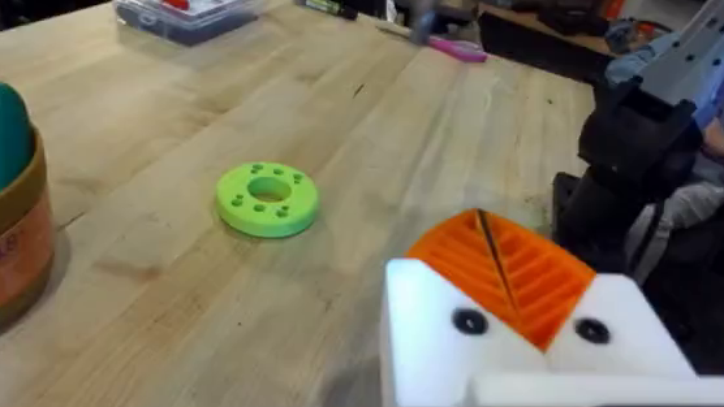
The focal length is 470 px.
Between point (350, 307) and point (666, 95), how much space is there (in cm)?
30.4

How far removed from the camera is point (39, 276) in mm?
301

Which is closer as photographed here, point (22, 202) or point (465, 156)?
point (22, 202)

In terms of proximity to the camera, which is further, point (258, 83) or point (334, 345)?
point (258, 83)

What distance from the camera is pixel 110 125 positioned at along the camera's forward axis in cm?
48.2

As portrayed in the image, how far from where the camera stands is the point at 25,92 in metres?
0.499

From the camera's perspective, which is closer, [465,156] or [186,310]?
[186,310]

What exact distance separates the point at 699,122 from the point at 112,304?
0.465 m

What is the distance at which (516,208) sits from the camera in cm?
51.3

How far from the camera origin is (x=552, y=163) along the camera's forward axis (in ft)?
2.014

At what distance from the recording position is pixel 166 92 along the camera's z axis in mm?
557

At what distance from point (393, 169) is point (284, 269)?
0.657ft

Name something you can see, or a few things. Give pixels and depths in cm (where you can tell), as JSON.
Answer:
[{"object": "bucket", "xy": [9, 229], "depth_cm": 25.5}, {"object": "clear box", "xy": [185, 5]}]

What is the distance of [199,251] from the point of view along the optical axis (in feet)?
1.221

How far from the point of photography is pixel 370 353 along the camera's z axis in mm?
330

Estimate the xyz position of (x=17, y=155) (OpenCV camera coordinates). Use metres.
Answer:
(-0.196, -0.027, 0.271)

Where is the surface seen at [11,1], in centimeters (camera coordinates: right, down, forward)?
(-169.8, -97.7, 230.8)

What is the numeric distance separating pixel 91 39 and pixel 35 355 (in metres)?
0.490
